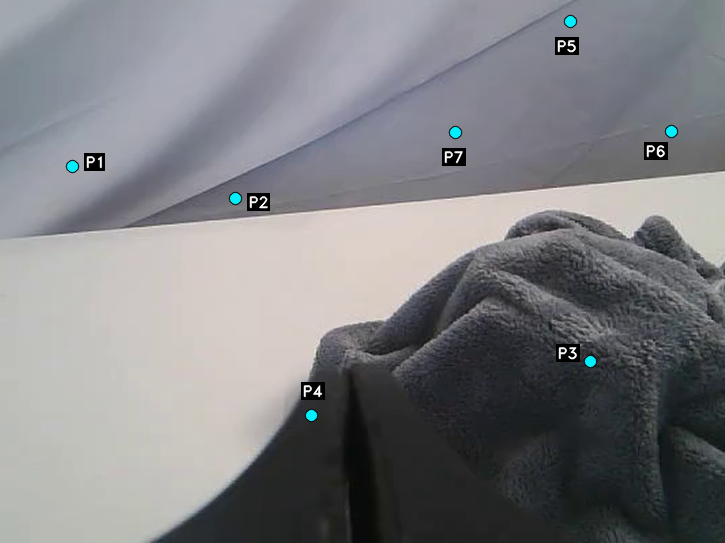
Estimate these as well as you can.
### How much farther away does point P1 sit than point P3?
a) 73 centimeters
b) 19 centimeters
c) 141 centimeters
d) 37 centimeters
a) 73 centimeters

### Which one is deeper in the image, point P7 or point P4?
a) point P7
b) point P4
a) point P7

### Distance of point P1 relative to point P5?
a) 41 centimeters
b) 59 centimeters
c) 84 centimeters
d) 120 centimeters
c) 84 centimeters

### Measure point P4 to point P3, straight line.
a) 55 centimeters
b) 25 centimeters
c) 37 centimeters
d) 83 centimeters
b) 25 centimeters

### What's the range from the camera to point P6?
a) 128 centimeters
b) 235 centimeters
a) 128 centimeters

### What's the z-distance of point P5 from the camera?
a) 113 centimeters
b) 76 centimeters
a) 113 centimeters

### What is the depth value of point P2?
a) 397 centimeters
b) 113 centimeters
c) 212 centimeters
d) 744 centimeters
b) 113 centimeters

